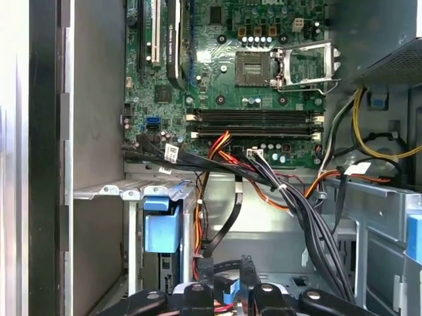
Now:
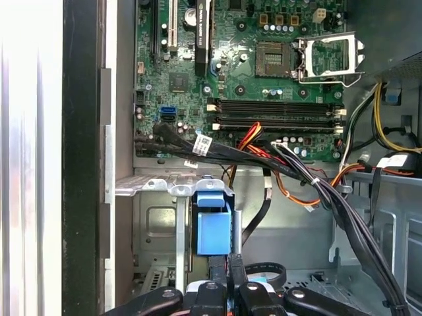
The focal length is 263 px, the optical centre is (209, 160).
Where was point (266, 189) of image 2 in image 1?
[236, 194]
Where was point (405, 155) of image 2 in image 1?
[369, 163]
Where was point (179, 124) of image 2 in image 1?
[162, 133]
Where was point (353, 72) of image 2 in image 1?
[330, 79]
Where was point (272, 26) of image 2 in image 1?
[250, 38]
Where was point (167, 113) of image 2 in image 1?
[152, 123]
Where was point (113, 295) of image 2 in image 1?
[71, 282]
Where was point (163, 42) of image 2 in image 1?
[147, 58]
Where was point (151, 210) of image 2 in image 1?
hidden
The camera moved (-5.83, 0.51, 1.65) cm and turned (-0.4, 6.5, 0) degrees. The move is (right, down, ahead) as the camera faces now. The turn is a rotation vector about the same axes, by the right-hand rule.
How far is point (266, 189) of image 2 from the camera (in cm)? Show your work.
Match in image 1: (236, 194)
Lens distortion: small
Corrected for the turn = (236, 194) rotated by (0.4, -6.5, 0) degrees = (206, 192)
Parallax in x = 206 - 266 = -60 px
Pixels from centre = 206 - 209 = -3 px
Depth = (focal length * move right - pixels from centre * move ahead) / parallax = (263 * (-5.83) - (-3) * 1.65) / (-60) = (-1533.29 - (-4.95)) / (-60) = -1528.34 / (-60) = 25.5 cm
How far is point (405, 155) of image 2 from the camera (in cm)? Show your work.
Match in image 1: (369, 163)
Lens distortion: small
Corrected for the turn = (369, 163) rotated by (0.4, -6.5, 0) degrees = (331, 161)
Parallax in x = 331 - 405 = -74 px
Pixels from centre = 331 - 209 = 122 px
Depth = (focal length * move right - pixels from centre * move ahead) / parallax = (263 * (-5.83) - 122 * 1.65) / (-74) = (-1533.29 - 201.3) / (-74) = -1734.59 / (-74) = 23.4 cm
